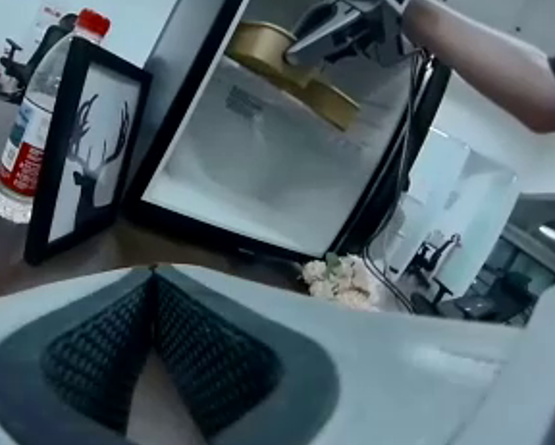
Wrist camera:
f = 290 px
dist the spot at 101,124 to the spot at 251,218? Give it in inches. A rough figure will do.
14 in
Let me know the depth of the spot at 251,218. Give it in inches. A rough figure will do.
22 in
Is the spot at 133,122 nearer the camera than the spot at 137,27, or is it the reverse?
The spot at 133,122
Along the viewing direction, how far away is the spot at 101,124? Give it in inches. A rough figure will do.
9 in
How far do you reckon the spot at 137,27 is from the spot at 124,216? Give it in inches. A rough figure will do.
140 in
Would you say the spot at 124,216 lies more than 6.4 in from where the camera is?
Yep
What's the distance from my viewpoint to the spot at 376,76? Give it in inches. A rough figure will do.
23 in
